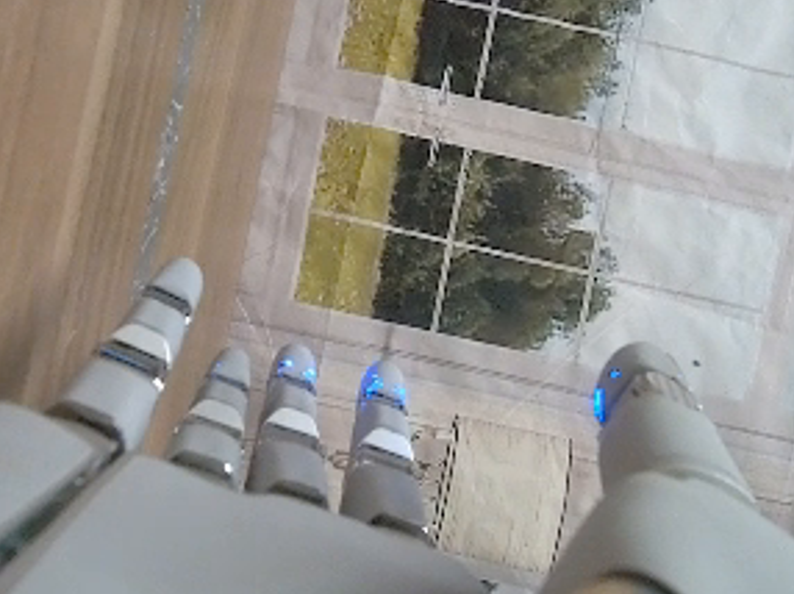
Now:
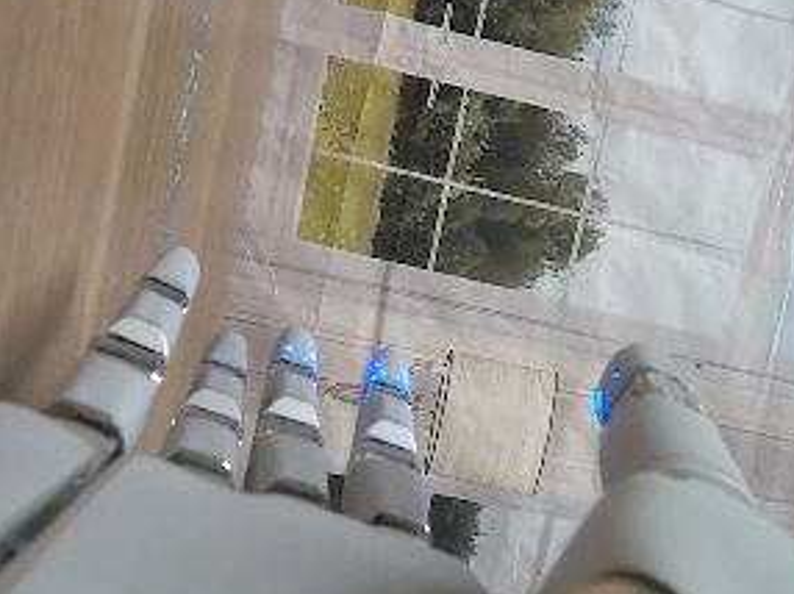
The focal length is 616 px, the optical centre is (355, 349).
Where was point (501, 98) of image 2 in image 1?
[502, 157]
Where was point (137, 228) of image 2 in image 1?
[100, 282]
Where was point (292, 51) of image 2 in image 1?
[291, 114]
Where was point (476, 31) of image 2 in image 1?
[475, 92]
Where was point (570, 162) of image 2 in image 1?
[576, 220]
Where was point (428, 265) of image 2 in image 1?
[431, 326]
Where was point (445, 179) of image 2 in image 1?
[447, 237]
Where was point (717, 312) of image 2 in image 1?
[740, 373]
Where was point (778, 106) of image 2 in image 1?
[790, 162]
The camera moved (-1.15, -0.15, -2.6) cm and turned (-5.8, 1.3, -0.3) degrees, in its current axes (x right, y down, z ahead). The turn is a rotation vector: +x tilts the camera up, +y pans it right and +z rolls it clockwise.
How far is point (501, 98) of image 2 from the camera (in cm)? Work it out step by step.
Match in image 1: (502, 157)
Lens distortion: small, but non-square pixels can throw off triangulation
Depth by eye ~ 55.3 cm
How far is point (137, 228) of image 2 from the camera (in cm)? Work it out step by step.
Match in image 1: (100, 282)
Lens distortion: small, but non-square pixels can throw off triangulation
Depth by eye ~ 25.6 cm
